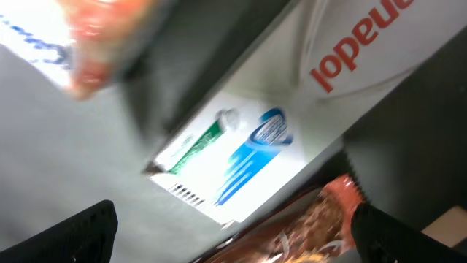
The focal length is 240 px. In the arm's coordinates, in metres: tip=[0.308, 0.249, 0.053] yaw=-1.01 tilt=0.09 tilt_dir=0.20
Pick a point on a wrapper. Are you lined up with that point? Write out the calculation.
Wrapper: at (82, 39)
Going straight down, the gripper lands at: (232, 197)
Error right in the picture: about -0.048 m
Error up in the picture: about 0.065 m
Picture right, in the arm's axes = (cos(yaw), sin(yaw)) = (cos(-1.01), sin(-1.01)) = (0.532, -0.847)
Picture up, in the arm's axes = (-sin(yaw), cos(yaw)) = (0.847, 0.532)
Move = error right * picture right + error up * picture up = -0.048 * (0.532, -0.847) + 0.065 * (0.847, 0.532) = (0.030, 0.075) m
New position = tip + move = (0.308, 0.249) + (0.030, 0.075) = (0.338, 0.324) m
Length of the move = sqrt(0.030^2 + 0.075^2) = 0.081 m
Lined up (within 0.02 m)? 0.081 >= 0.02, so no
